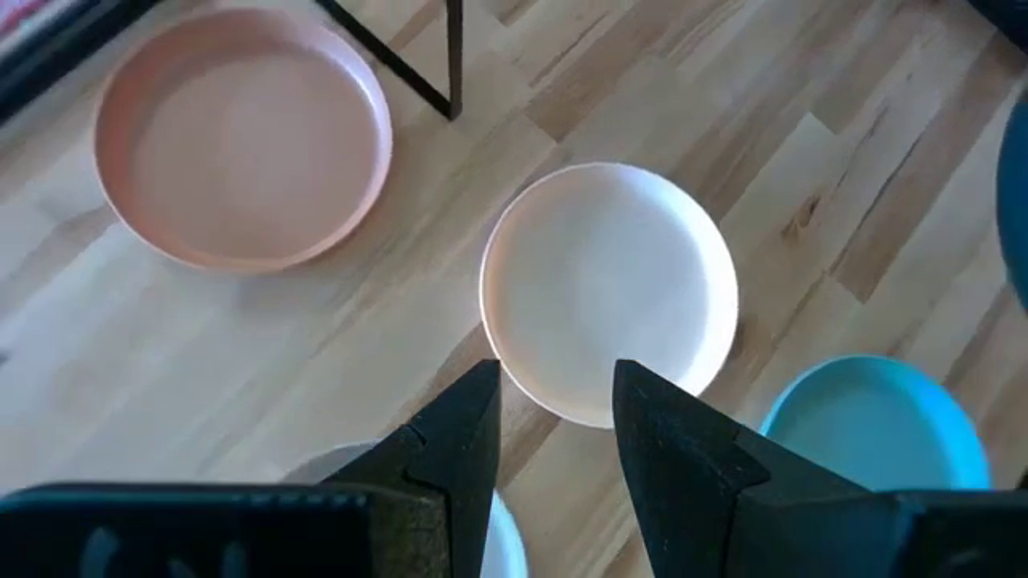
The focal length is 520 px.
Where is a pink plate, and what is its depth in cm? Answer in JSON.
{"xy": [244, 130], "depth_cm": 36.0}
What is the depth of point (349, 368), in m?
0.348
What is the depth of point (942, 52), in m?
0.468
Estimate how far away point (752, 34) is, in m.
0.438
